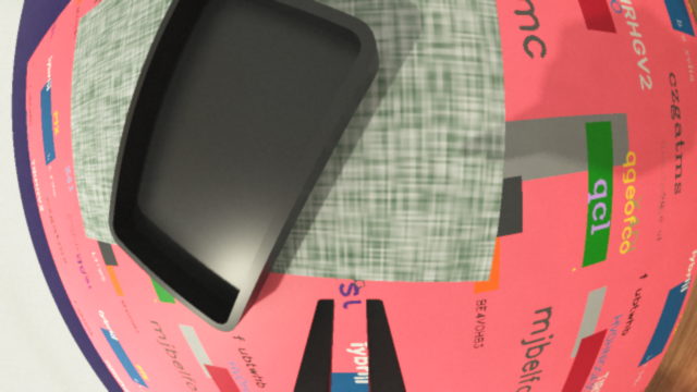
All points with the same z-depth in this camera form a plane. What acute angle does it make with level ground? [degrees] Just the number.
16
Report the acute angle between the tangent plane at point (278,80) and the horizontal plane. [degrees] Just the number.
0
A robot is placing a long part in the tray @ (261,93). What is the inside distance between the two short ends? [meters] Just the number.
0.192
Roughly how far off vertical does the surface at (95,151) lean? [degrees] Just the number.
90
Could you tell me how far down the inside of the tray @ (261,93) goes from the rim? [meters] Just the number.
0.023
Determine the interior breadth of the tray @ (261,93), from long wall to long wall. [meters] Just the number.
0.121
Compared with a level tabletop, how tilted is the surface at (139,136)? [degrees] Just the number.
90
